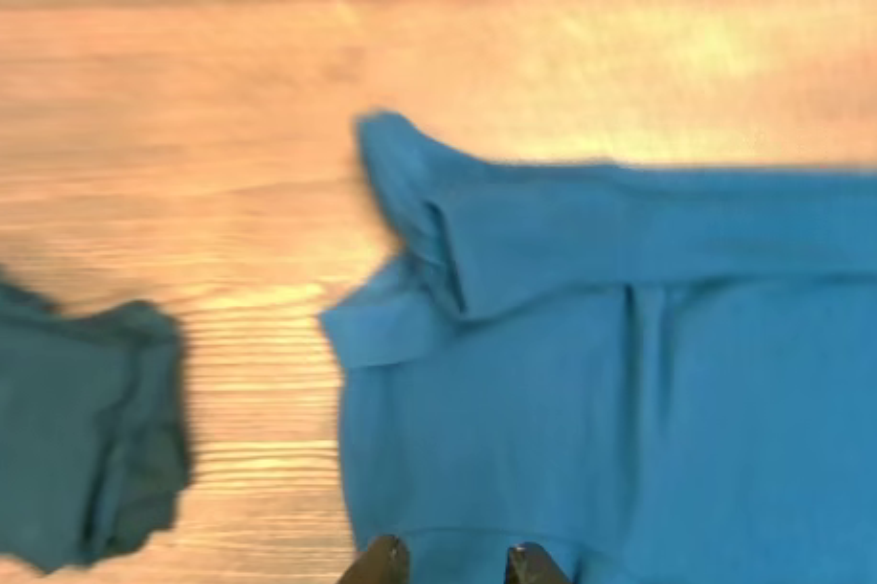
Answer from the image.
<question>If someone looks at this photo as it is, which side, right or left, should they search for the garment @ (709, 374)?
A) left
B) right</question>
<answer>B)</answer>
<question>Which edge of the photo, right or left, is the fabric @ (20, 449) nearer to?
A) right
B) left</question>
<answer>B)</answer>
